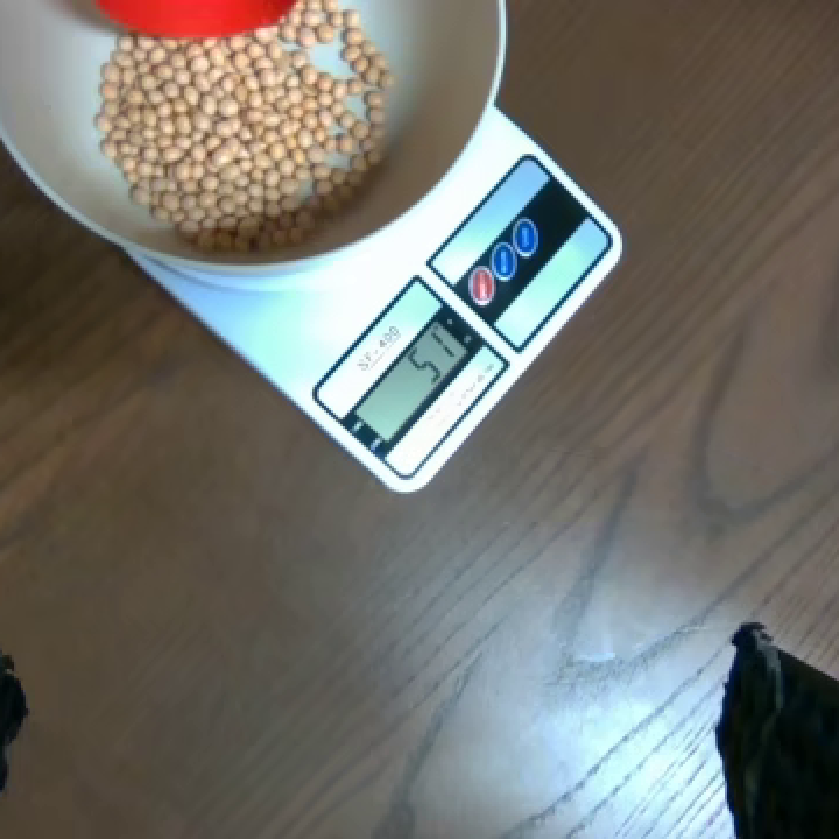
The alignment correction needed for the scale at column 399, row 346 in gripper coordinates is 10 mm to the right and 38 mm down.
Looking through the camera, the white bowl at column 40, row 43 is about 254 mm away.
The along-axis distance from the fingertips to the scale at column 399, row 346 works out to 225 mm.
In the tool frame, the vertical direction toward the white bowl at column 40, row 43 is up.
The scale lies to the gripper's right.
